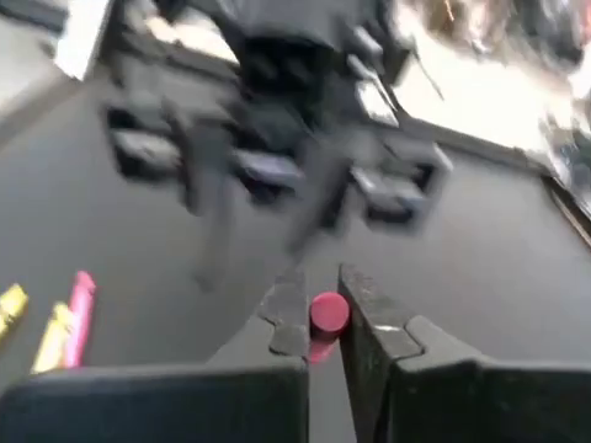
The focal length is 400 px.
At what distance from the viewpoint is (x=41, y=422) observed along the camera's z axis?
0.036 m

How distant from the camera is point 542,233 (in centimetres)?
53.6

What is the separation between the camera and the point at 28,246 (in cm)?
28.9

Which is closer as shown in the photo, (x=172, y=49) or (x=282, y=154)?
(x=282, y=154)

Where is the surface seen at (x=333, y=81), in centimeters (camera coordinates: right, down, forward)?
(1.9, -7.0, 20.1)

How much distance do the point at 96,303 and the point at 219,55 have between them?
493 mm

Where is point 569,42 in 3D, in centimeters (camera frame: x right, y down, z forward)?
(289.5, -189.6, 429.2)

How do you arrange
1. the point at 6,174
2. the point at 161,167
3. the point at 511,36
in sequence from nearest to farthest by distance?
the point at 161,167
the point at 6,174
the point at 511,36

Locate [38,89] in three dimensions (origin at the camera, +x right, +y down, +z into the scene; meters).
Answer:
(-0.297, -0.153, 0.451)

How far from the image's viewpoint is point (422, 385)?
0.054 meters

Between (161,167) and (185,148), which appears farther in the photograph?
(161,167)

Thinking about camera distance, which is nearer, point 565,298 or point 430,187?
point 430,187

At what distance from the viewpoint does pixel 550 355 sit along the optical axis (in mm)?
363

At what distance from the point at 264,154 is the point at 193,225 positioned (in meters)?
0.165

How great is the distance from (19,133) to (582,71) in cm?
520.0

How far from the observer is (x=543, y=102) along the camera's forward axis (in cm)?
399.8

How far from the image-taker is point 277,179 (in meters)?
0.216

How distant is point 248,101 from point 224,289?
0.157m

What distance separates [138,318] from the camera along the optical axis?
0.891 ft

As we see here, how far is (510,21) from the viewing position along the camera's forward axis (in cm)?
455.3

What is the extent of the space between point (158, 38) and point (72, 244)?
446 mm

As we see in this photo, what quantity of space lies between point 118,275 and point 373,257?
0.231m

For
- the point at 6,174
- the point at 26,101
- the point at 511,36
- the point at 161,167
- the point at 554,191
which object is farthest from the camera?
the point at 511,36
